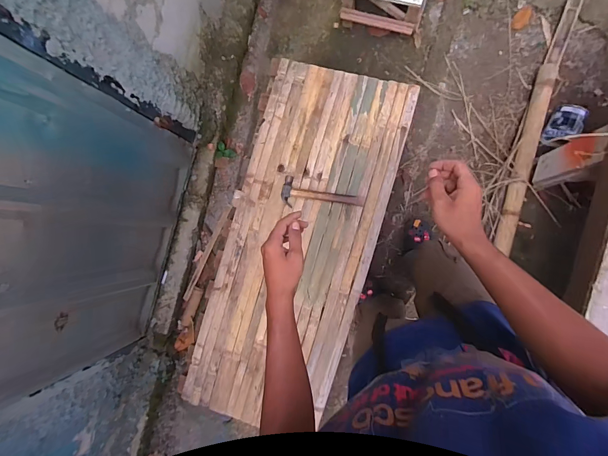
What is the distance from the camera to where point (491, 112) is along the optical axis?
1370mm

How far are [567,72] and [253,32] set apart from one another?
4.224ft

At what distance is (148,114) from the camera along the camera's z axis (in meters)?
1.140

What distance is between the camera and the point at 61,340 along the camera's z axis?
1.009 m

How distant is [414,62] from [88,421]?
1.856 meters

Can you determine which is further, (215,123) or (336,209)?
(215,123)

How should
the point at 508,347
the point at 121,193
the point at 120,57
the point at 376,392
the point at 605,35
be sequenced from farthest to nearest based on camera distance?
the point at 605,35 > the point at 121,193 > the point at 120,57 > the point at 508,347 > the point at 376,392

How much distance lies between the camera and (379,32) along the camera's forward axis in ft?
4.584

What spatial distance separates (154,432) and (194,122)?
1391 mm

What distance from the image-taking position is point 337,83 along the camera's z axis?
1028 mm

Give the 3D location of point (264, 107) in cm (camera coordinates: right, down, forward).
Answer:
(-12.4, -37.5, 107.2)

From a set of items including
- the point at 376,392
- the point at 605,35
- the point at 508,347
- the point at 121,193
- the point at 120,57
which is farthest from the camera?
the point at 605,35

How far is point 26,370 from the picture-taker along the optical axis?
919mm

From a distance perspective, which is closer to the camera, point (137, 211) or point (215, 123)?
point (137, 211)

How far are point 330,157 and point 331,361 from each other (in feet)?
2.010

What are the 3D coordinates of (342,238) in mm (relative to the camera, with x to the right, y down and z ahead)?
(114, 32, 1025)

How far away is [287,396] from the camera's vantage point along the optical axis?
0.499 metres

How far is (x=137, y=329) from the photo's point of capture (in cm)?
140.3

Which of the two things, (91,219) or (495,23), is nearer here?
(91,219)

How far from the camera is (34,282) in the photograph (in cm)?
88.5

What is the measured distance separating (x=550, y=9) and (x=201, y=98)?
1.406 metres

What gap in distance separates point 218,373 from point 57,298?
51.3 cm

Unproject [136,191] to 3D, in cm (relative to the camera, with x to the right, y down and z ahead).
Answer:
(-58.1, -12.7, 119.0)
